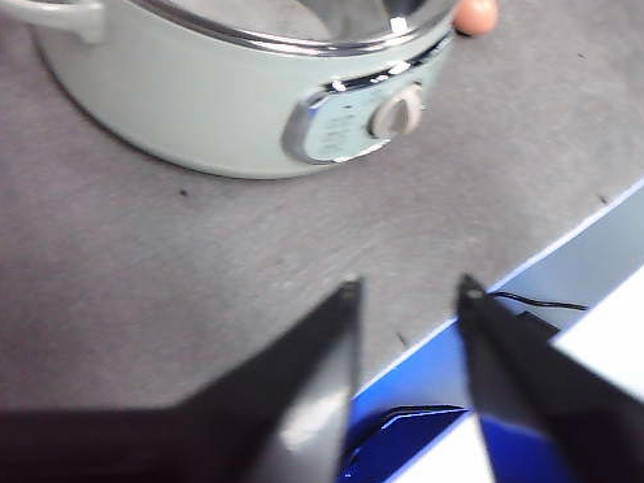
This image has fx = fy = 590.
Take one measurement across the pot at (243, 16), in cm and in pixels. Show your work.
Physical size ≈ 20.1 cm
Opposite edges: (21, 20), (449, 20)
Apparent size = 449 − 21 = 428 px
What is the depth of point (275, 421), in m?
0.074
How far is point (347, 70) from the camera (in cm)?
28.7
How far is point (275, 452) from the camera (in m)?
0.074
